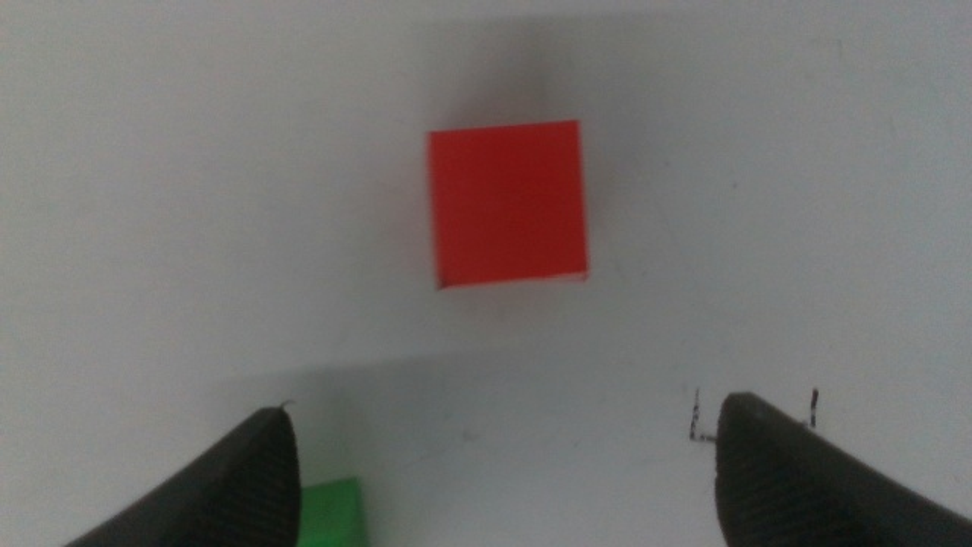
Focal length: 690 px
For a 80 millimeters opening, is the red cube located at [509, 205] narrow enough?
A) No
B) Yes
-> B)
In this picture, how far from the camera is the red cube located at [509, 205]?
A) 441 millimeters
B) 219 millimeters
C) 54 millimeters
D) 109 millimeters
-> B)
